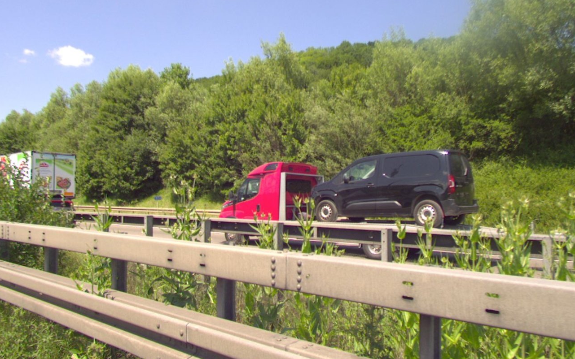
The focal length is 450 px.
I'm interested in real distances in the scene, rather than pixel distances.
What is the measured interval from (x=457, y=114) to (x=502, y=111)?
263 centimetres

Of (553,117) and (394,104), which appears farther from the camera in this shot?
(394,104)

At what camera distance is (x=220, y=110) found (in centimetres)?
3575

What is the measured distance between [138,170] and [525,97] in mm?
32038

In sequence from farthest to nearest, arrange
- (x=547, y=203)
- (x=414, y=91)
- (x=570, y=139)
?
(x=414, y=91), (x=570, y=139), (x=547, y=203)

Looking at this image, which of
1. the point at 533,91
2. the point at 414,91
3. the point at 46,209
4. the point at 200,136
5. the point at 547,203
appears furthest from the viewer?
the point at 200,136

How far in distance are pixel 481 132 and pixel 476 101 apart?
2.59 metres

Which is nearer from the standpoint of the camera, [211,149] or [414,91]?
[414,91]

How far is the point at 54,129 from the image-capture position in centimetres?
5280

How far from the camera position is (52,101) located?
6194cm

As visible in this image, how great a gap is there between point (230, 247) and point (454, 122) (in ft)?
54.6

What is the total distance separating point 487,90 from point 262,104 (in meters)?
15.3

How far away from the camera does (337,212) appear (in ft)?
40.0

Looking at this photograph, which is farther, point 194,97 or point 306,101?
point 194,97

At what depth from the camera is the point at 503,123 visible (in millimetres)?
23214

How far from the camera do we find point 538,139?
79.5ft

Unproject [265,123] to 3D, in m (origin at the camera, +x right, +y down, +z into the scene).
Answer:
(-1.65, -3.86, 32.04)

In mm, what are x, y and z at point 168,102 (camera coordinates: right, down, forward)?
(-11117, -6996, 41529)

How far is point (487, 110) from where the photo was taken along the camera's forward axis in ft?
82.1

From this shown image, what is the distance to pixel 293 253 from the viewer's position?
476 inches

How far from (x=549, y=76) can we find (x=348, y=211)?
14.0 m

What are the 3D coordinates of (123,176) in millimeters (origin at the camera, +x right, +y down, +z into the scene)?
(-15321, -236, 41079)

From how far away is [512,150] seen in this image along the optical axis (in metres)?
24.4
